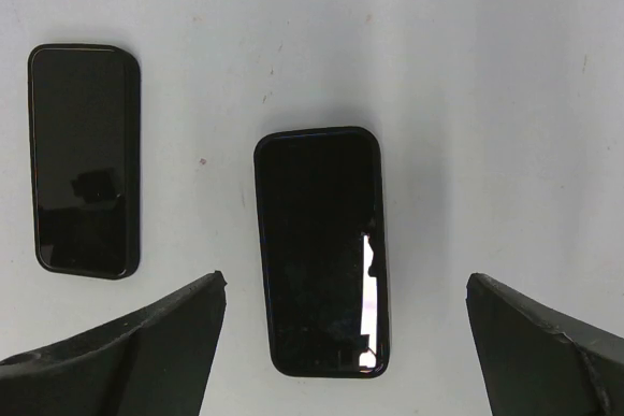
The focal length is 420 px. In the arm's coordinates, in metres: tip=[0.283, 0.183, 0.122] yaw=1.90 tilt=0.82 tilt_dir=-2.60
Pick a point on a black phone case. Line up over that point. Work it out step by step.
Black phone case: at (132, 70)
Going straight down, the gripper lands at: (386, 249)
Error right in the picture ~ -0.162 m
Error up in the picture ~ 0.114 m
Picture right, in the arm's axes = (cos(yaw), sin(yaw)) = (cos(1.90), sin(1.90)) = (-0.323, 0.946)
Picture up, in the arm's axes = (-sin(yaw), cos(yaw)) = (-0.946, -0.323)
Move = error right * picture right + error up * picture up = -0.162 * (-0.323, 0.946) + 0.114 * (-0.946, -0.323) = (-0.056, -0.190) m
New position = tip + move = (0.283, 0.183) + (-0.056, -0.190) = (0.227, -0.007) m
Length of the move = sqrt((-0.056)**2 + (-0.190)**2) = 0.198 m
Lined up to begin with (within 0.02 m)? 0.198 >= 0.02, so no
